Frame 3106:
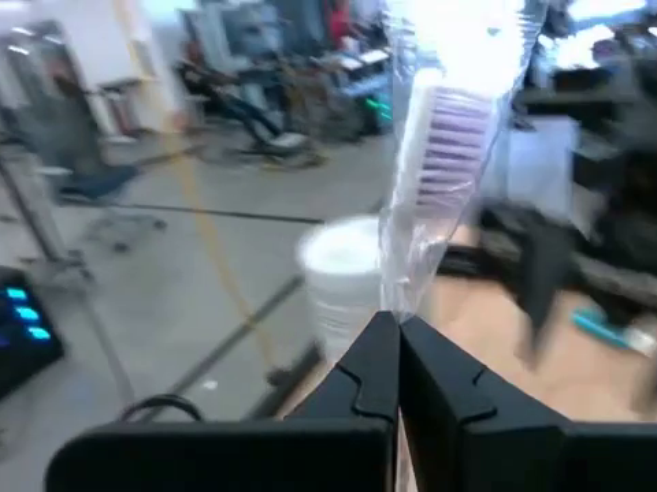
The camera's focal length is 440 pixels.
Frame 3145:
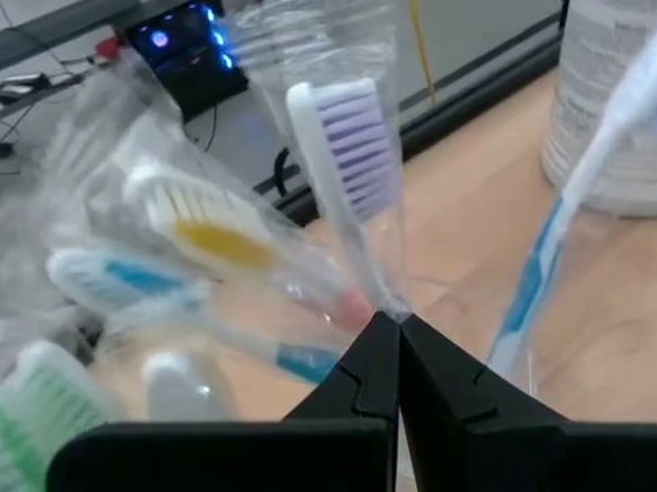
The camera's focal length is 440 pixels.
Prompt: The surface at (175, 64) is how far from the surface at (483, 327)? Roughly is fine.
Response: 2.2m

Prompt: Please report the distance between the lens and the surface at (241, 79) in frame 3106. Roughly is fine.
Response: 4.4m

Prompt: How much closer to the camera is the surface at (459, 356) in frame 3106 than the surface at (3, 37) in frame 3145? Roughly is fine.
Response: 1.9m

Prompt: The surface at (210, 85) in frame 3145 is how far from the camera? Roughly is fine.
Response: 2.2m

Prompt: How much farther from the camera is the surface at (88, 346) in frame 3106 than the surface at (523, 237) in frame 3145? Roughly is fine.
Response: 2.0m

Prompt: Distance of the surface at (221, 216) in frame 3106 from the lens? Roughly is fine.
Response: 3.6m

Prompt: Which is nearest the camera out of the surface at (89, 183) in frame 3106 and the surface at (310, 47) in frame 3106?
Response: The surface at (89, 183) in frame 3106

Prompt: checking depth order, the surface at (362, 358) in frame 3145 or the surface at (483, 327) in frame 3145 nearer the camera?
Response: The surface at (362, 358) in frame 3145

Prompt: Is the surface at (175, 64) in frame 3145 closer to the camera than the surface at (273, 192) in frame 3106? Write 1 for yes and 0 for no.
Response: 1

